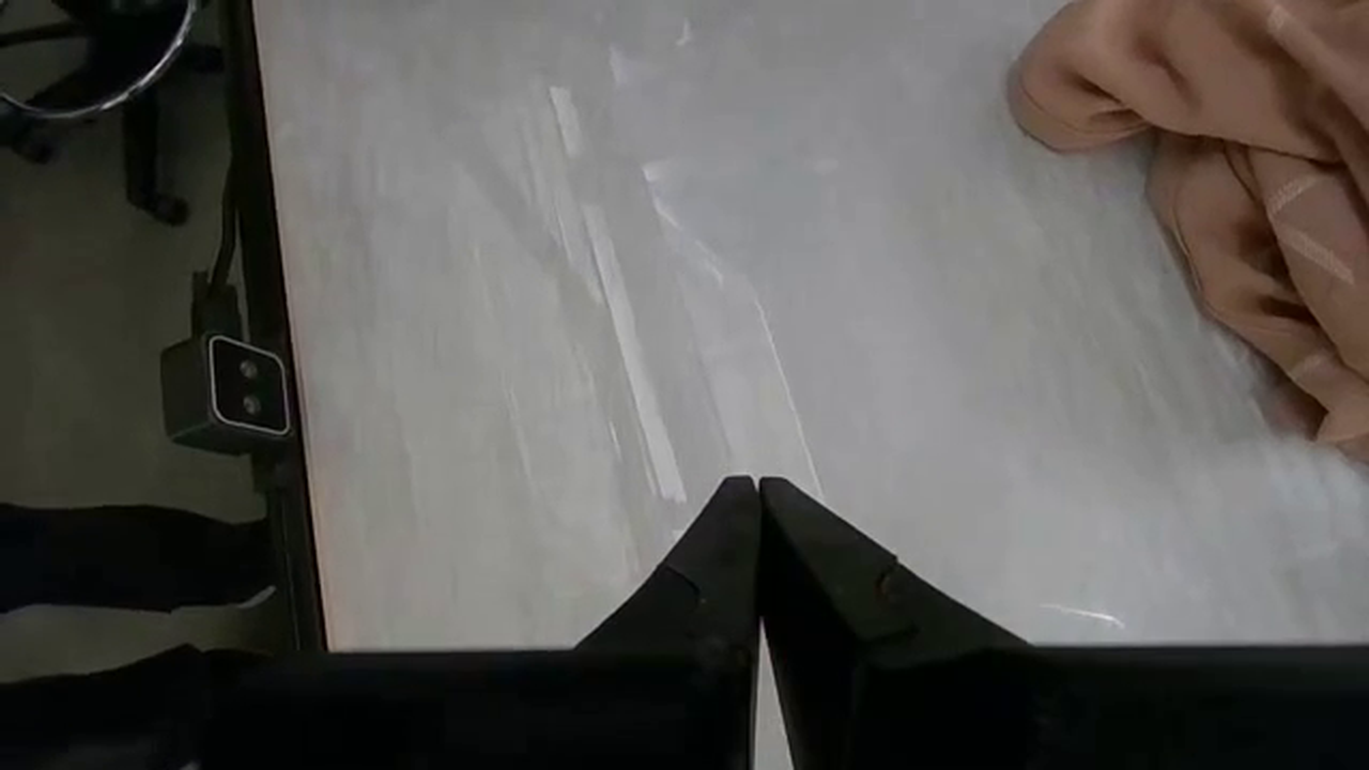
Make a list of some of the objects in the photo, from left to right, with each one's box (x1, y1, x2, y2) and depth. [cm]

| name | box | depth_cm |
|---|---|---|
| black office chair | [0, 0, 222, 225] | 140.7 |
| black power outlet box | [160, 334, 293, 453] | 30.3 |
| brown cloth | [1010, 0, 1369, 460] | 28.2 |

